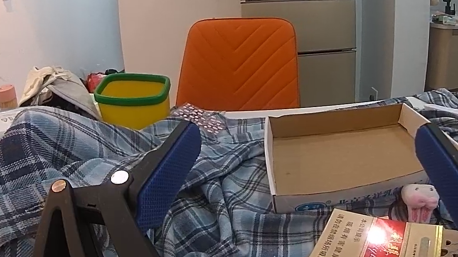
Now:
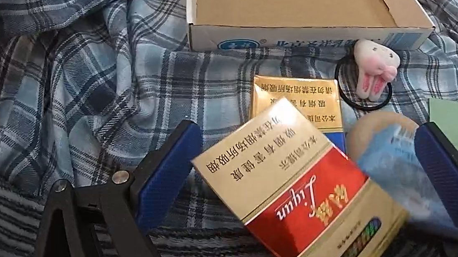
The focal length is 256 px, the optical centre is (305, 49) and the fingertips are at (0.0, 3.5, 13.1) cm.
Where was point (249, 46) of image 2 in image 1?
[318, 207]
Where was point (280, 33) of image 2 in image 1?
[341, 194]
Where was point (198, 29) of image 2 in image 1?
[280, 198]
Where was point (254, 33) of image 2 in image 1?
[321, 197]
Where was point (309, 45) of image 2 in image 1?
[364, 199]
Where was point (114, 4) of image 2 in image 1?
[211, 182]
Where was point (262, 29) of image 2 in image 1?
[327, 194]
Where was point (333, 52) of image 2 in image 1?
[384, 200]
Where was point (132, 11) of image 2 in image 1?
[225, 187]
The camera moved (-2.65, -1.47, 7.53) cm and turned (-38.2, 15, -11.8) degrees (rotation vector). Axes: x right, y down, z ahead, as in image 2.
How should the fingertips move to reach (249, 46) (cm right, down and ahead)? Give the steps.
In image 1: (318, 207)
Lens distortion: too large to triangulate
Estimated depth ≈ 18.6 cm
Right of the camera = (x - centre x) × depth / focal length = (249 - 305) × 18.6 / 256 = -4.1 cm
Down from the camera = (y - centre y) × depth / focal length = (46 - 49) × 18.6 / 256 = -0.2 cm
From the fingertips = (right, down, depth) - fingertips = (-4.1, -0.2, 18.6) - (0.0, 3.5, 13.1) = (-4.1, -3.7, 5.5) cm
Between the fingers? no
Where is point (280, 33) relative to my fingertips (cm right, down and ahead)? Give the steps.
In image 1: (341, 194)
Lens distortion: too large to triangulate
Estimated depth ≈ 18.6 cm
Right of the camera = (x - centre x) × depth / focal length = (280 - 305) × 18.6 / 256 = -1.8 cm
Down from the camera = (y - centre y) × depth / focal length = (33 - 49) × 18.6 / 256 = -1.2 cm
From the fingertips = (right, down, depth) - fingertips = (-1.8, -1.2, 18.6) - (0.0, 3.5, 13.1) = (-1.8, -4.7, 5.5) cm
Between the fingers? no
